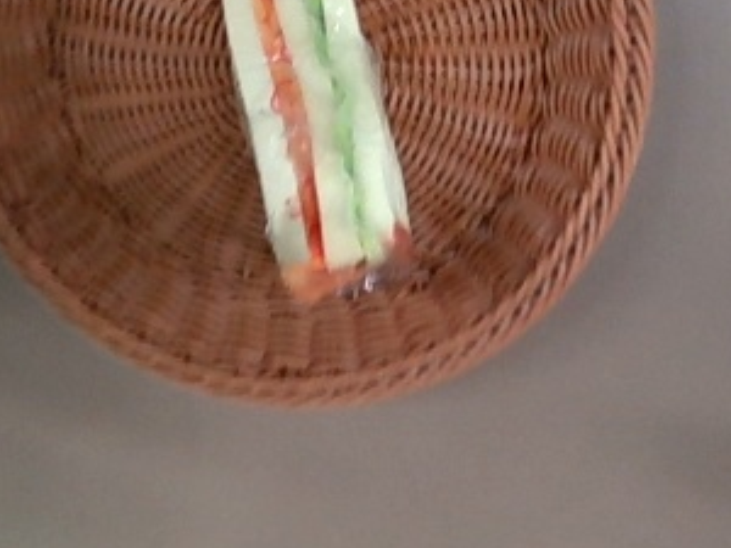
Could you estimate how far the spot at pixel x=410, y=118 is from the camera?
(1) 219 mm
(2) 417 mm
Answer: 2
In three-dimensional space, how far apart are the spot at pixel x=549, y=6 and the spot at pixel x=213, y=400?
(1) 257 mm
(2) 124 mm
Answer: 1
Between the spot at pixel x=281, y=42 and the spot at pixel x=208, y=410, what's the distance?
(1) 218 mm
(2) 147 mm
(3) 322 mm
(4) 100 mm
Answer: 1
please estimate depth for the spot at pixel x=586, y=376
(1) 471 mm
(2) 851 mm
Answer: 1
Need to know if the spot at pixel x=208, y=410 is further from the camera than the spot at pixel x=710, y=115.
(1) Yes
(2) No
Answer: 1
